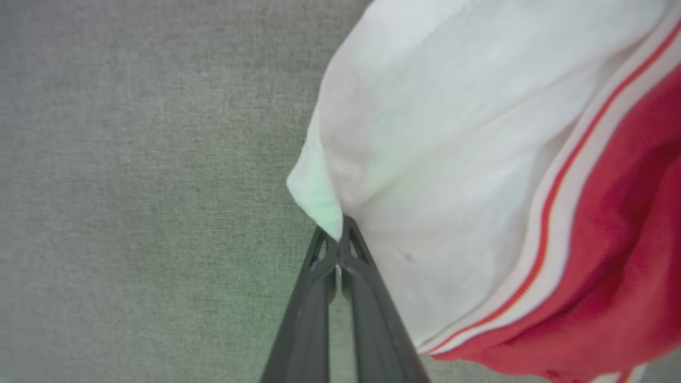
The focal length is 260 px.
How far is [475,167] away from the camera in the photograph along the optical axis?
98 millimetres

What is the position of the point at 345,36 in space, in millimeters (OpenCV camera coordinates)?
(2, -55, 97)

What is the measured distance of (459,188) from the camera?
10.0cm

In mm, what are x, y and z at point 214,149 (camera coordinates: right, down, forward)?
(-52, -14, 107)

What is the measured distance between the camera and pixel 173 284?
119 millimetres

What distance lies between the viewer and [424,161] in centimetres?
9.8

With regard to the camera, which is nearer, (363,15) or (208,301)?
(363,15)

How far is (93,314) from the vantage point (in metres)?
0.129

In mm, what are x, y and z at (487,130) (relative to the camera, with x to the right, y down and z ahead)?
(54, -20, 94)

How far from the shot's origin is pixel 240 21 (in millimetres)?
101

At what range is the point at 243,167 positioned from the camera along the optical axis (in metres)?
0.107

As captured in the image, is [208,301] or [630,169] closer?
[630,169]

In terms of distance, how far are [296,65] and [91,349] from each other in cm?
18.4

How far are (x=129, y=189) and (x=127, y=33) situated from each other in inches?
2.66

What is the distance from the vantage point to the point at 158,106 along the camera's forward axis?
10.8 cm

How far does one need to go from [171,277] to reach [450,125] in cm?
13.7

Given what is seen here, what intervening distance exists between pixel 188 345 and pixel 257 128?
112mm

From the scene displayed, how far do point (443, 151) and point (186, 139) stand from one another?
10.4 cm

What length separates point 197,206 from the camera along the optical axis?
0.111 m

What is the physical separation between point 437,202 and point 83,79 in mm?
162
